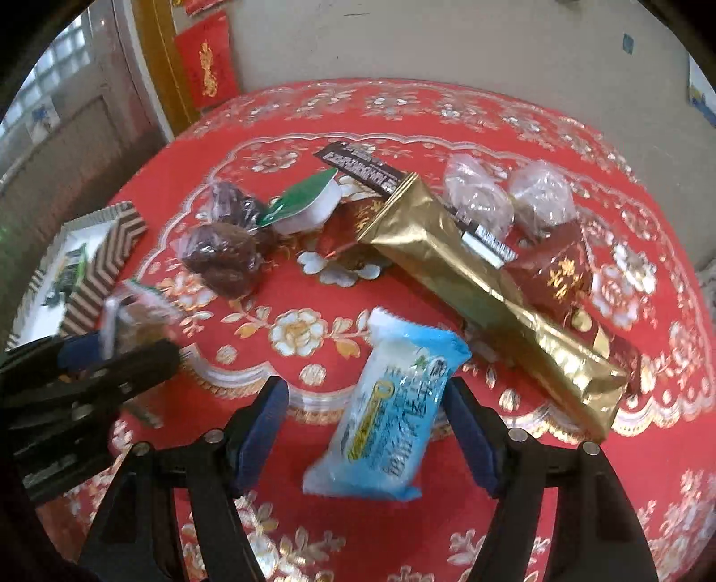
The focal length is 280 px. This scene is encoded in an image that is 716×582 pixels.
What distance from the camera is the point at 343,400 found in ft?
0.410

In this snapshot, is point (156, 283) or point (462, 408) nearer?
point (462, 408)

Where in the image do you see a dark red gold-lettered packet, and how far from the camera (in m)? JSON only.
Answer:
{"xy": [559, 278], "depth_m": 0.121}

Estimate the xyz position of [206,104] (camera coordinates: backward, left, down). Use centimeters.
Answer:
(-47.5, 40.9, -52.4)

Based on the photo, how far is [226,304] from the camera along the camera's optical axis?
155mm

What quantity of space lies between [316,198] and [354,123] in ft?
0.721

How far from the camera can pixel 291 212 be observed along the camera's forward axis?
0.445 feet

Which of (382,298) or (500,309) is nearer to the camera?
(500,309)

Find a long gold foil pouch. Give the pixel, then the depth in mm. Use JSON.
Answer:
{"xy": [469, 282], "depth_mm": 109}

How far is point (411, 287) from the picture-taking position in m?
0.155

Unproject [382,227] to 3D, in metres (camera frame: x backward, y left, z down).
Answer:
(-0.132, -0.009, -0.040)

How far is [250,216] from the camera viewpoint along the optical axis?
5.65 inches

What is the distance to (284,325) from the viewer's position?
5.76 inches

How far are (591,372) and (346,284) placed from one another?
13.9cm

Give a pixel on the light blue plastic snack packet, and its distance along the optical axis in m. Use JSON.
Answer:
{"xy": [389, 408], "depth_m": 0.102}

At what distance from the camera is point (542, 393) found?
0.118m

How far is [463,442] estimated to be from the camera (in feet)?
0.292

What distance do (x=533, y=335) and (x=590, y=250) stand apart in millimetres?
143

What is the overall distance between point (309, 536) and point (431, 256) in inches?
5.47

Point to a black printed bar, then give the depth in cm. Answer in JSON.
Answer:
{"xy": [358, 166], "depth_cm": 14.6}

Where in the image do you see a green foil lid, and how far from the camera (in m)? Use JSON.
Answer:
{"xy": [304, 206], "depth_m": 0.133}
